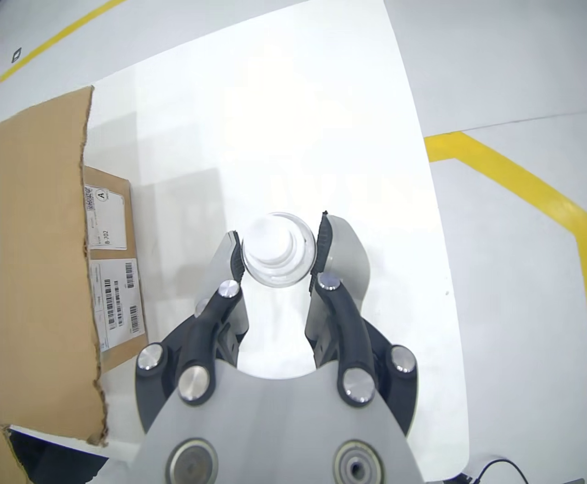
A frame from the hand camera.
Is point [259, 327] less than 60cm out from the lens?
yes
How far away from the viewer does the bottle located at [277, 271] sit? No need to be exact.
10cm
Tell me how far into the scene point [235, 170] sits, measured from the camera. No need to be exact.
27cm
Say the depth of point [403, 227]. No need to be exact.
23cm
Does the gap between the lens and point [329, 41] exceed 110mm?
yes
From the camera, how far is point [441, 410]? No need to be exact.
21cm
